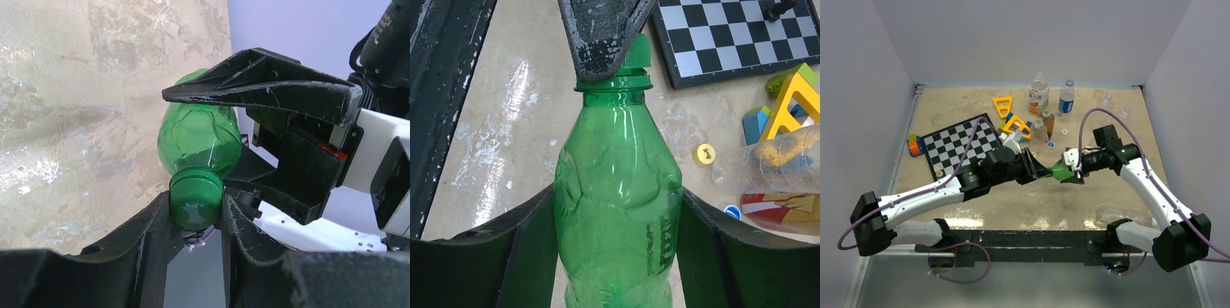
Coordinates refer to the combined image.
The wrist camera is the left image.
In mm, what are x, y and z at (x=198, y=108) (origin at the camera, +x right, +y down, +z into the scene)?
(-7, -33, 171)

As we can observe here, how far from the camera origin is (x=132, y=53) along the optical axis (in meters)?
0.37

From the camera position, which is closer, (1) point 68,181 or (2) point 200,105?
(2) point 200,105

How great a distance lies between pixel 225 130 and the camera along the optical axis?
0.17 m

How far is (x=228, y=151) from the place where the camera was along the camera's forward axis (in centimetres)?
17.0

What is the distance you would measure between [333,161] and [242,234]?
0.11 metres

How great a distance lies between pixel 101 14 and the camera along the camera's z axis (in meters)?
0.32

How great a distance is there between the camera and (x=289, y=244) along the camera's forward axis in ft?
1.28

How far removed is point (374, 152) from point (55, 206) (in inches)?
12.55

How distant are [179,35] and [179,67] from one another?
0.06m

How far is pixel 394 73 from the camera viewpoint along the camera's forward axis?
18.7 cm

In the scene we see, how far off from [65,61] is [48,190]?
0.15m

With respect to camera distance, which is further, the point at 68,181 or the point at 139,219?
the point at 68,181

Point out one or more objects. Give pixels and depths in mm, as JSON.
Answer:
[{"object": "cap", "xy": [196, 196], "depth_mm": 130}]

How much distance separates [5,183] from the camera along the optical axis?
0.810 ft

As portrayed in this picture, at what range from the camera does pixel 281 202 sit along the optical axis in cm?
19.6

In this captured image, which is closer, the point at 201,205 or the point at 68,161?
the point at 201,205

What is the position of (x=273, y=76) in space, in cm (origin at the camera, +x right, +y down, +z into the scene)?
(4.7, -5.8, 18.1)
